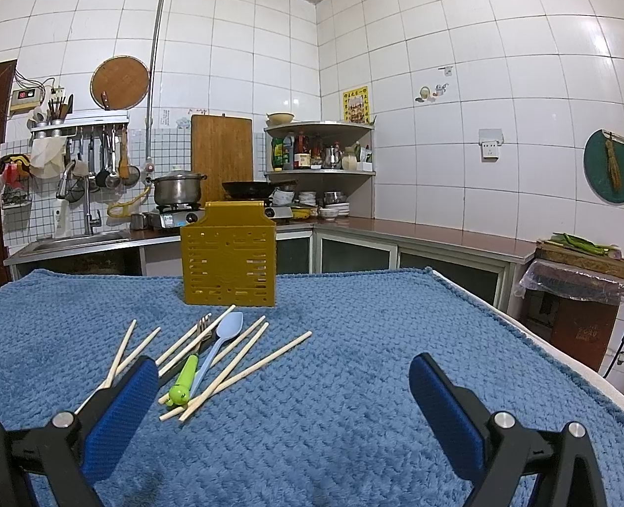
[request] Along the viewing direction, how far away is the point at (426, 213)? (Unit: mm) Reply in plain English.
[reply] From where the picture was taken, the point at (426, 213) is about 1750 mm away.
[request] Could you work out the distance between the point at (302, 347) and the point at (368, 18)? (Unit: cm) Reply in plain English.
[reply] The estimated distance from the point at (368, 18) to the point at (302, 347) is 238.4 cm.
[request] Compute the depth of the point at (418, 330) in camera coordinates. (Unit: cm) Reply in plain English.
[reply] Along the camera's viewing axis, the point at (418, 330) is 40.6 cm out.
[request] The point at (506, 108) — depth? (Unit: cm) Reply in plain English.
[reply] Seen from the camera, the point at (506, 108) lies at a depth of 123.5 cm.
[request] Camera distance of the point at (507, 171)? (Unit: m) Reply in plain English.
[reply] Relative to the camera, the point at (507, 171) sits at a depth of 1.314 m.
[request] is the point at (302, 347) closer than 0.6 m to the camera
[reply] yep
